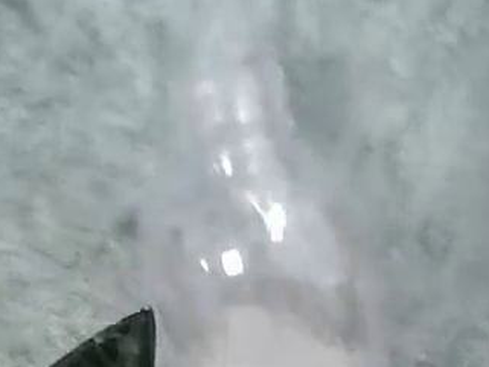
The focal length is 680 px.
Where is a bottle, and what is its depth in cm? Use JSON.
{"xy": [265, 303], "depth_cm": 15.9}
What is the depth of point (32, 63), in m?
0.14
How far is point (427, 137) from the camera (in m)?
0.14
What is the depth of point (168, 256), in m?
0.15
